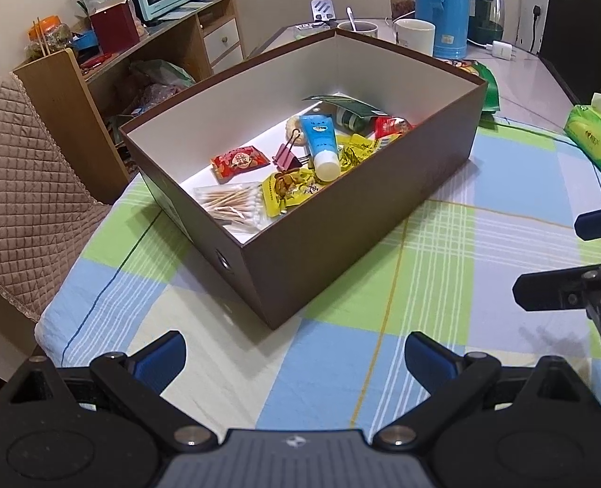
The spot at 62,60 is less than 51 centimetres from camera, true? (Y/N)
N.
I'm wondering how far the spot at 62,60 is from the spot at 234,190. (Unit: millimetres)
699 millimetres.
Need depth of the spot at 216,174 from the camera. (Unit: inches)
16.8 inches.
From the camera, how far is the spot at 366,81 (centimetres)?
47.9 centimetres.
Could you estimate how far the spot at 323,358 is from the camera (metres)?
0.280 metres.
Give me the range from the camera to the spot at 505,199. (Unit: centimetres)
37.5 centimetres.
